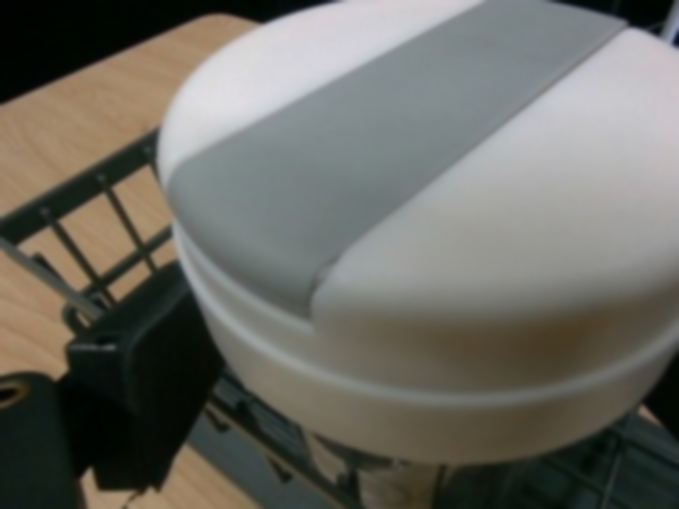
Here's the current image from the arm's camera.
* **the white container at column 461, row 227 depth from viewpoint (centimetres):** 4.1
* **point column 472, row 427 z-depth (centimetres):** 4.3
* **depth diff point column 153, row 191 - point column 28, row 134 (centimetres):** -6.2
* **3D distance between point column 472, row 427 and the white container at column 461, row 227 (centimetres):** 1.9
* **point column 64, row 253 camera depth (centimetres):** 28.2
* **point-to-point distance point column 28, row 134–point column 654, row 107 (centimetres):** 43.7
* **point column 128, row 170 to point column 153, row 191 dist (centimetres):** 15.4
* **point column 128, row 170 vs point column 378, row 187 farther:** point column 128, row 170
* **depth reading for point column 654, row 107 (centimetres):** 5.0
